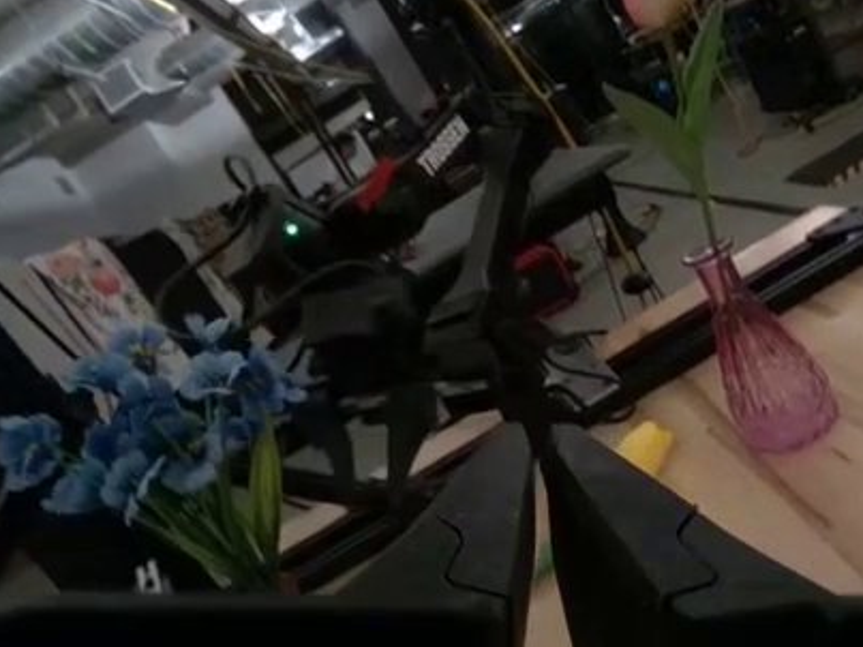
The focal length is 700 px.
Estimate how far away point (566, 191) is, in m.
0.971
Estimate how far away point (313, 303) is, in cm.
47.5
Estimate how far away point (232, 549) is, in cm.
38.8
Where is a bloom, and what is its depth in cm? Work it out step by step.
Location: (26, 446)
Edge pixels: (26, 418), (26, 487)
Size in the image = 487 - 418 = 69 px
True size ≈ 3.2 cm
Distance from the camera = focal length · true size / size in the image = 700 · 3.2 / 69 = 32.5 cm
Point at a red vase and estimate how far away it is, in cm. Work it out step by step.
Location: (778, 393)
Edge pixels: (715, 251), (800, 446)
Size in the image = √((800 - 715)² + (446 - 251)²) = 213 px
True size ≈ 14.0 cm
Distance from the camera = focal length · true size / size in the image = 700 · 14.0 / 213 = 46.0 cm
